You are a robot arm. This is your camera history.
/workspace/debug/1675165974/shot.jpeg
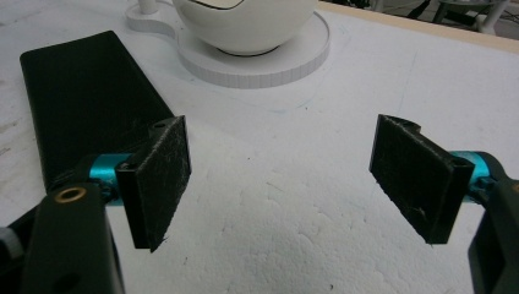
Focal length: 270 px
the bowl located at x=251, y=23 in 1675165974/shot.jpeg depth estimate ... 21 centimetres.
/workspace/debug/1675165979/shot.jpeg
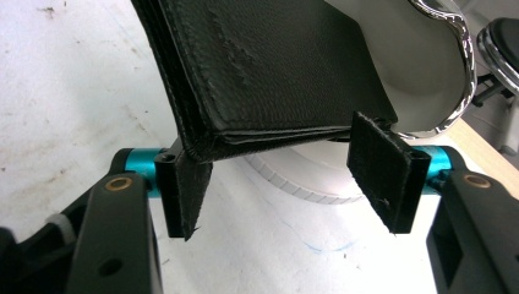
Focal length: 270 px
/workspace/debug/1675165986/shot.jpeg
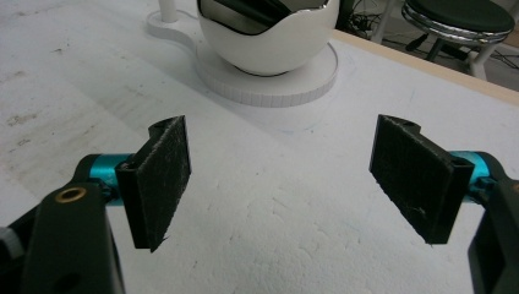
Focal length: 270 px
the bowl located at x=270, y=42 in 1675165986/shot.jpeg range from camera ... 22 centimetres.
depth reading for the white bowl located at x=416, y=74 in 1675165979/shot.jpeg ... 18 centimetres.
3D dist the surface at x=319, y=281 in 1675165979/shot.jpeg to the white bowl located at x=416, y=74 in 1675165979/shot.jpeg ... 15 centimetres.
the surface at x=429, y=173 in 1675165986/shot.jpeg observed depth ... 8 centimetres.
